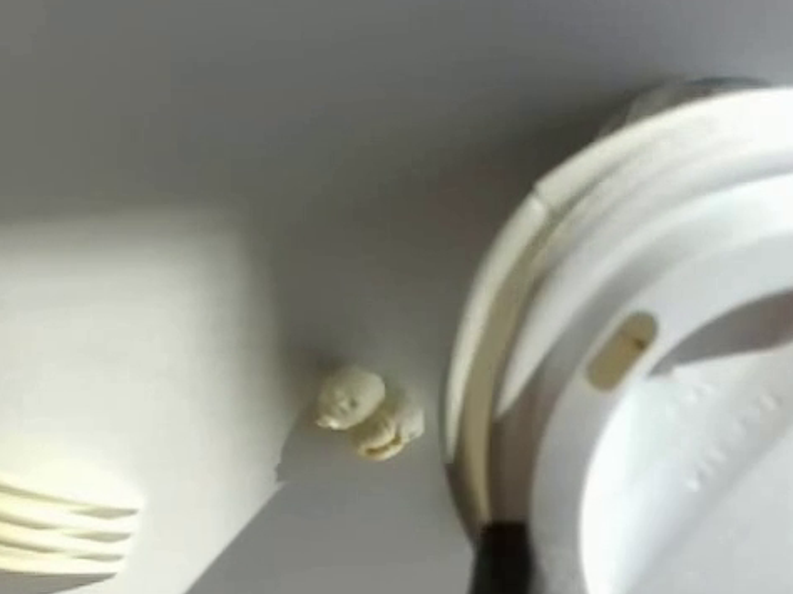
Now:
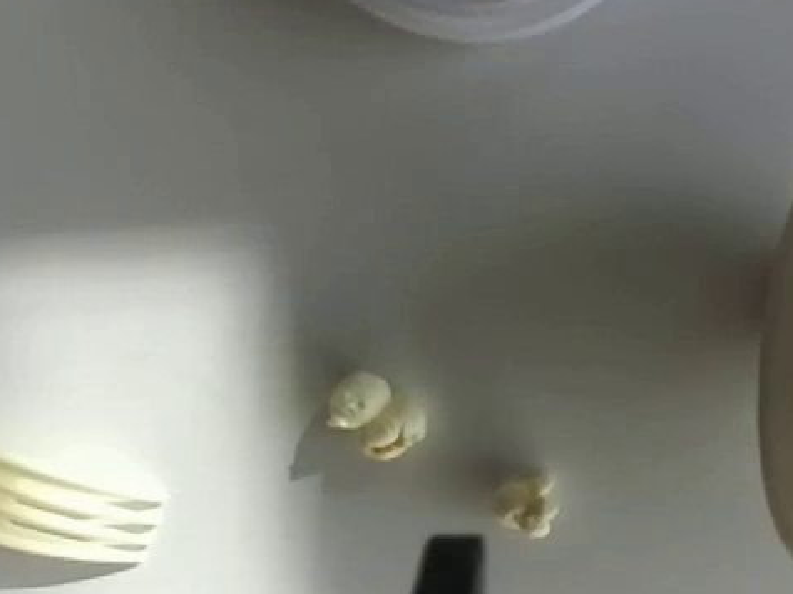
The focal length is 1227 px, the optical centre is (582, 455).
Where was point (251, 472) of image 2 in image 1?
[234, 476]
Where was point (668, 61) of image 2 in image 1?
[681, 19]
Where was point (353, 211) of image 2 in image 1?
[336, 192]
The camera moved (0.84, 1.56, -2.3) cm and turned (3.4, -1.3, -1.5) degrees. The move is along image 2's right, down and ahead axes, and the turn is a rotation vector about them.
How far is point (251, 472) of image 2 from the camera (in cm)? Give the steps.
Same point in image 1: (234, 476)
Lens distortion: small
Without the rotation = (234, 476) rotated by (-3.4, 1.3, 1.5) degrees = (262, 540)
Parallax in y = 540 - 472 = 68 px
Pixels from centre = 540 - 455 = 85 px
Depth = (focal length * move down - pixels from centre * move ahead) / parallax = (1227 * 1.56 - 85 * (-2.3)) / 68 = (1914.12 - (-195.5)) / 68 = 2109.62 / 68 = 31.0 cm
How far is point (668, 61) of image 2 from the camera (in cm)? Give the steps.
Same point in image 1: (681, 19)
Lens distortion: small
Without the rotation = (681, 19) rotated by (-3.4, 1.3, 1.5) degrees = (717, 102)
Parallax in x = 717 - 668 = 49 px
Pixels from centre = 717 - 582 = 135 px
Depth = (focal length * move right - pixels from centre * move ahead) / parallax = (1227 * 0.84 - 135 * (-2.3)) / 49 = (1030.68 - (-310.5)) / 49 = 1341.18 / 49 = 27.4 cm
